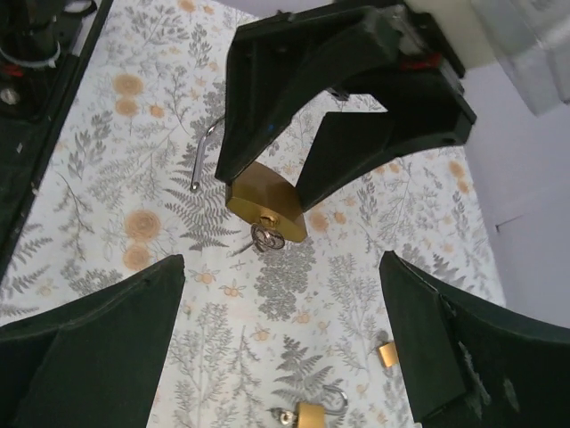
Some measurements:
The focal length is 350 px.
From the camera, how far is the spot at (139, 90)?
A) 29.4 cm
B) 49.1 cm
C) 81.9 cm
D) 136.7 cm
B)
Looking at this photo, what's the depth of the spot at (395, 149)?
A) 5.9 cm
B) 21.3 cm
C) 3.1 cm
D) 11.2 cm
B)
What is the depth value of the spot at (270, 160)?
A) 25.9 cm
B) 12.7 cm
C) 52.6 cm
C)
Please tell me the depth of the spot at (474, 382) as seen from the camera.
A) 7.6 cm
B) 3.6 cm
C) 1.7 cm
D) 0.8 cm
A)
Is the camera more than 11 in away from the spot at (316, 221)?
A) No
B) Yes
B)
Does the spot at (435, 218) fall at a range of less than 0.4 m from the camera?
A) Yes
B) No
B)
